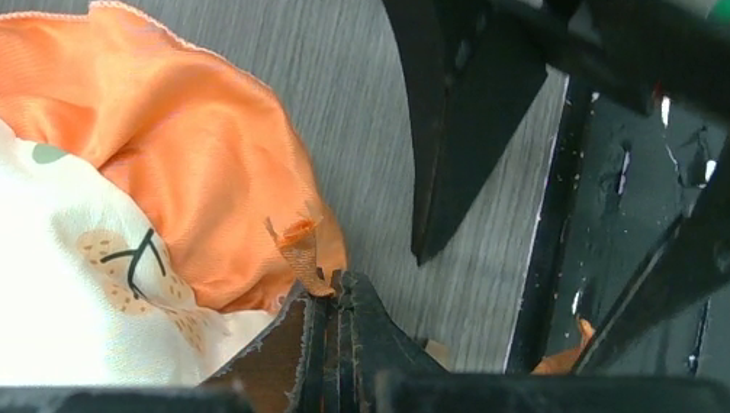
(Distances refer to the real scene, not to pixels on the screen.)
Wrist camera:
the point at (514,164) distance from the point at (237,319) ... 161 millimetres.
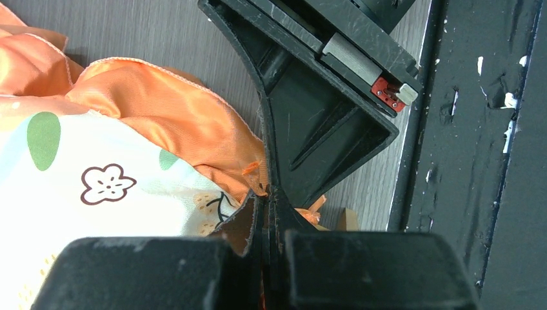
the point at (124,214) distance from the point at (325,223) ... 167 millimetres.
